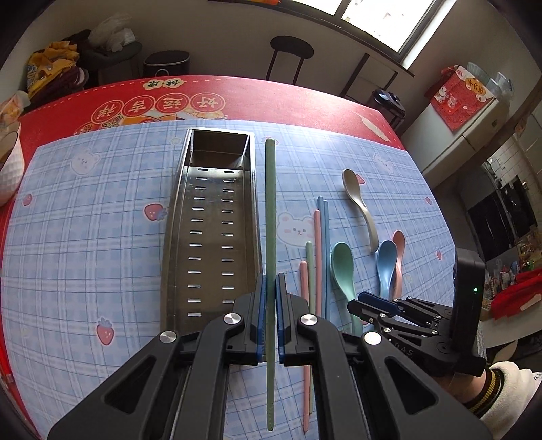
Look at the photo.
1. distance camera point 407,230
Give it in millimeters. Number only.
358
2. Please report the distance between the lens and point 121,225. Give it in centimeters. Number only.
21.0
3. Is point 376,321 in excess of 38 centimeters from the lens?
no
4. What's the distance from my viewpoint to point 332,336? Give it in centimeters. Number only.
6.7
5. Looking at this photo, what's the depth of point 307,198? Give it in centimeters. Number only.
30.9
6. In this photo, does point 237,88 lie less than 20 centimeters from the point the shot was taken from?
no
